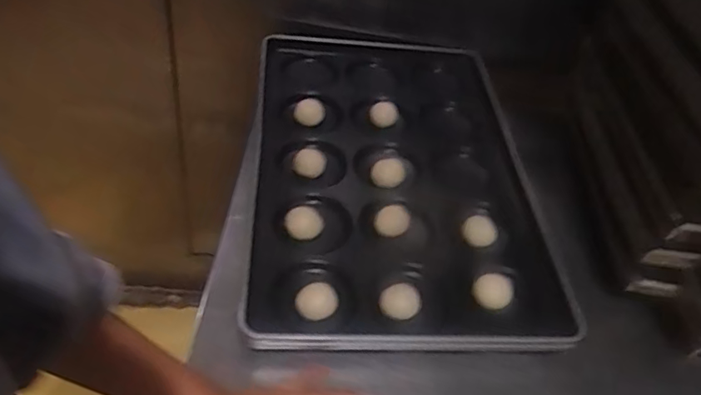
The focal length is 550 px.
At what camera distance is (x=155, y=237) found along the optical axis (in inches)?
43.14

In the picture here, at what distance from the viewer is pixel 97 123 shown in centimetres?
102.3

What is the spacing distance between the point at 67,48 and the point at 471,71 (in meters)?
0.729

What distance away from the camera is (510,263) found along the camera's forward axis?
2.385 ft

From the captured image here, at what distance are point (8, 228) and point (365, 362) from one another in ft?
1.385

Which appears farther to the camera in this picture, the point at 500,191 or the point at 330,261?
the point at 500,191

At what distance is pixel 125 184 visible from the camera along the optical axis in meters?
1.064

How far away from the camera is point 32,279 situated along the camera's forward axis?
355mm

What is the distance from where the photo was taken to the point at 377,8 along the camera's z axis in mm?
1247

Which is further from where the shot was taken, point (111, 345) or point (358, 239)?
point (358, 239)

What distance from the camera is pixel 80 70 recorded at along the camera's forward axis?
984 millimetres

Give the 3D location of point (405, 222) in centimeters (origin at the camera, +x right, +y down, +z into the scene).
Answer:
(7.5, 3.4, 75.6)

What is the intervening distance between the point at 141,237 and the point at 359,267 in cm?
58.0

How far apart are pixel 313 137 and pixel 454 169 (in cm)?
23.1

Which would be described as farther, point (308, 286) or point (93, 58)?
point (93, 58)

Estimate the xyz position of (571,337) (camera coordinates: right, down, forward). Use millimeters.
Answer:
(252, 160, 622)

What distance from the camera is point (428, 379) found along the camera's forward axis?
64.1cm

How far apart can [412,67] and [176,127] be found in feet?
1.506

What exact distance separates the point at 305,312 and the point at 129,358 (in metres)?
0.211

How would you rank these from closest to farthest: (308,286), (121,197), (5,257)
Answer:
(5,257)
(308,286)
(121,197)

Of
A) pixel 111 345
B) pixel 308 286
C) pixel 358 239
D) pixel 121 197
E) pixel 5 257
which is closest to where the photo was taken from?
pixel 5 257

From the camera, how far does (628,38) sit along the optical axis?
832mm

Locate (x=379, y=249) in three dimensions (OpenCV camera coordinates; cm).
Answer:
(3.8, 6.9, 72.6)
